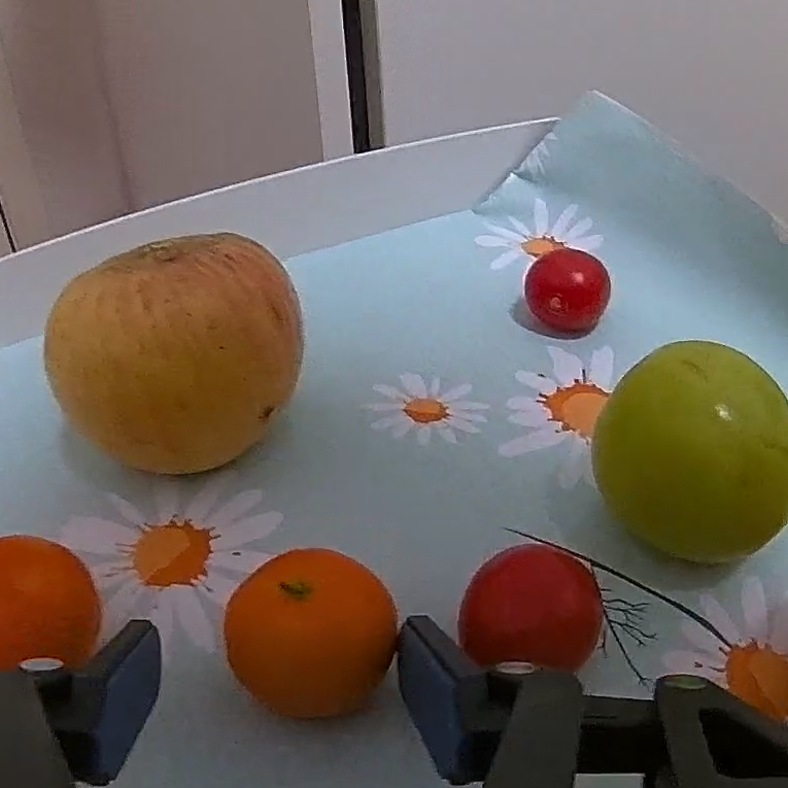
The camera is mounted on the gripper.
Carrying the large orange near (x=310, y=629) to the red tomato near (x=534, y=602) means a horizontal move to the right in the frame.
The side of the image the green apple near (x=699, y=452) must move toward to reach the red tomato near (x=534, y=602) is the left.
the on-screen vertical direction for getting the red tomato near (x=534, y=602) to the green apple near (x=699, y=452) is up
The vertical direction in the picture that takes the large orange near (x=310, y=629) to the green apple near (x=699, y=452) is up.
